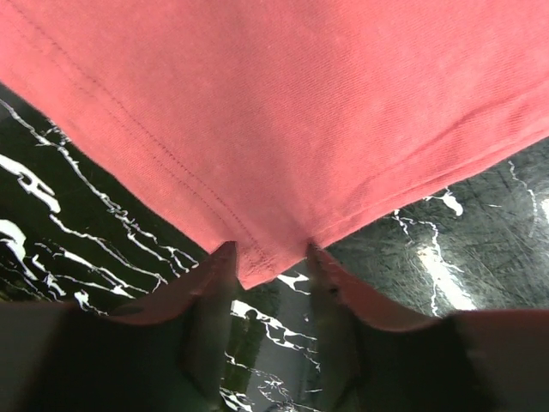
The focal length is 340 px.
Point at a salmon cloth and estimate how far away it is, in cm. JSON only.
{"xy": [271, 124], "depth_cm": 12.1}
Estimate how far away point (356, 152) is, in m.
0.121
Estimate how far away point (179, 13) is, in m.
0.105
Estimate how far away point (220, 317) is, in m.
0.120
